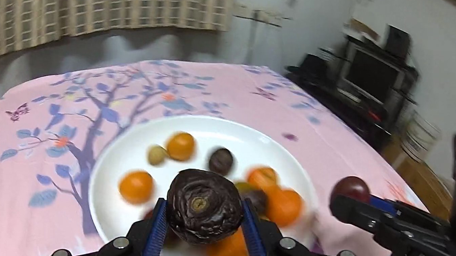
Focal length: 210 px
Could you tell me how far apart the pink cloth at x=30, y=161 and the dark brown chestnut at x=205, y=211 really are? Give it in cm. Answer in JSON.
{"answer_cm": 29.2}
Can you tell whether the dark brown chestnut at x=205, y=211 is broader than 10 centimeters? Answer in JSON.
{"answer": false}
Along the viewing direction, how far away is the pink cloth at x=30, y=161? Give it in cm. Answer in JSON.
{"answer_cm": 23.4}
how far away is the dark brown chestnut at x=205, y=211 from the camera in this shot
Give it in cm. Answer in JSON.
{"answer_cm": 10.6}
